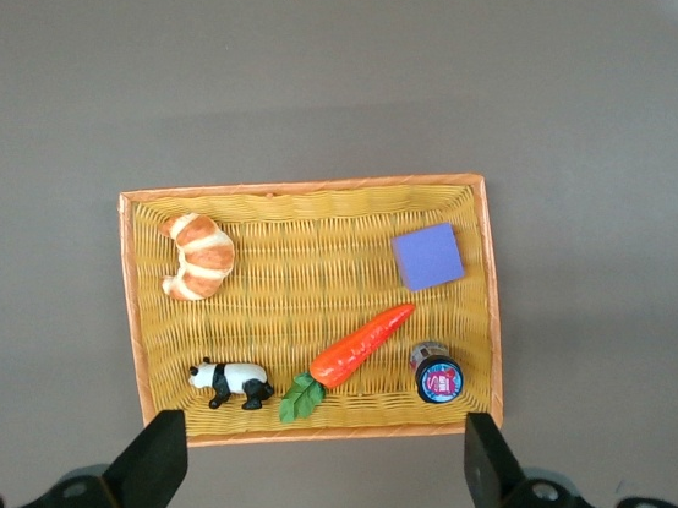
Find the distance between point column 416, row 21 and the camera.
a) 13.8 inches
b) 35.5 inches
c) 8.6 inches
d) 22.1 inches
d)
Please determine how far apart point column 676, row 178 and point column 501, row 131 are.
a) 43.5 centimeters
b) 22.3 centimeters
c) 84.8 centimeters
b)
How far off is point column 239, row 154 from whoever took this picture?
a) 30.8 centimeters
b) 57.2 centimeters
b)
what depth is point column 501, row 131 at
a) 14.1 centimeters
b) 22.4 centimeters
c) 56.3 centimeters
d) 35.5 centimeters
c)
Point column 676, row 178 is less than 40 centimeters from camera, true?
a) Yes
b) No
b)
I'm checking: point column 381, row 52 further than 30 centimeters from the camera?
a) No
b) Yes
b)
